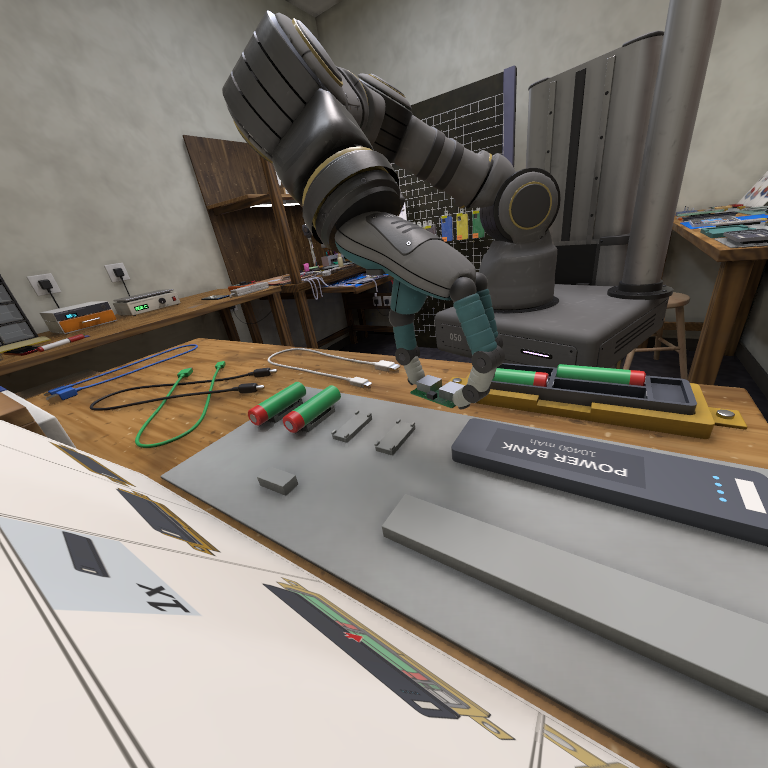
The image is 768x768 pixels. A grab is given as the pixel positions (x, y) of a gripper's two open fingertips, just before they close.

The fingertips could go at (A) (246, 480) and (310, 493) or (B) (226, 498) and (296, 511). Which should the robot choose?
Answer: A

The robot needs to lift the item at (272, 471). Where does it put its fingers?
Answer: [[260, 501], [295, 469]]

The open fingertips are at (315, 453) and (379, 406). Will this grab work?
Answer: Yes

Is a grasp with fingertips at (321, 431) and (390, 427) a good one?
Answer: No

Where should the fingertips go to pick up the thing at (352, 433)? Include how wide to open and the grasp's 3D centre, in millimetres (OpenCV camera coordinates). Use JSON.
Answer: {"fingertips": [[321, 454], [380, 407]], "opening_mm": 81, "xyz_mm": [-28, 41, 300]}

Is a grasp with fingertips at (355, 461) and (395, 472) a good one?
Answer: No

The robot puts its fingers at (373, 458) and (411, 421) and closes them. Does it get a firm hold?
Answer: Yes

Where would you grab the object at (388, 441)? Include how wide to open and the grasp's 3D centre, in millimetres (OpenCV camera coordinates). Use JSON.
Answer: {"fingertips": [[385, 471], [404, 413]], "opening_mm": 80, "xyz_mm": [10, 46, 276]}

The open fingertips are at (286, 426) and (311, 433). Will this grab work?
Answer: Yes

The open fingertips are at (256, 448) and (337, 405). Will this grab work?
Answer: No

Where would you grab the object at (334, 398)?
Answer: [[276, 439], [351, 398]]

